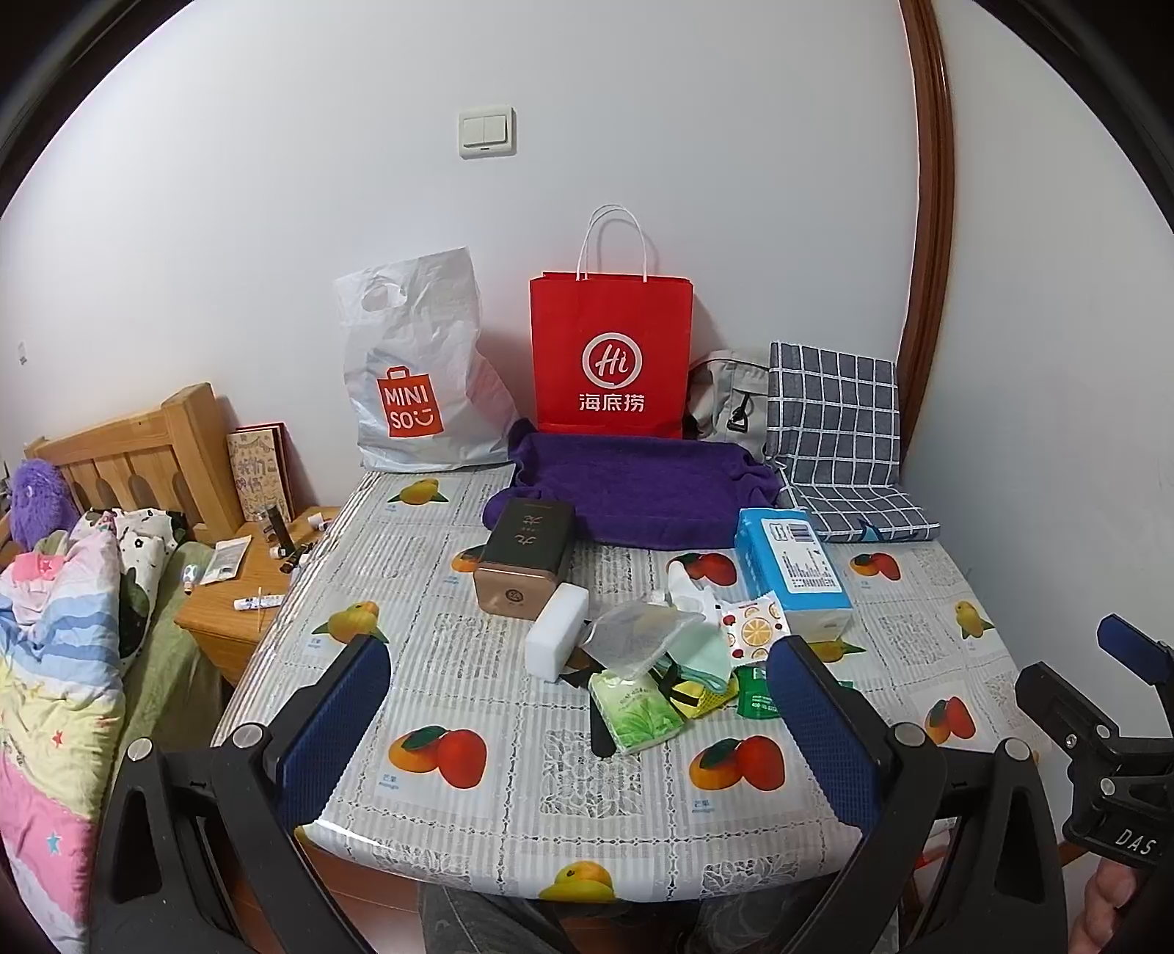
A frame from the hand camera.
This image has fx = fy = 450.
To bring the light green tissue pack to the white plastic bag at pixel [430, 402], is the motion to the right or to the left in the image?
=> left
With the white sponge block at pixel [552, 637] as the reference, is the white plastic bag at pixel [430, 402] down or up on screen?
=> up
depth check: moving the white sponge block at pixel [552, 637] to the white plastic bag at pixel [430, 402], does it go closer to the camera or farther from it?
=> farther
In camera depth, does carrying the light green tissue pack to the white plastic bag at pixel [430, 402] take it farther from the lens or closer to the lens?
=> farther
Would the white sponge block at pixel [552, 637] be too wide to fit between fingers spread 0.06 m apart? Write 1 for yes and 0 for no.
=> 0
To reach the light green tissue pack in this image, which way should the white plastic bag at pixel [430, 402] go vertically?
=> down
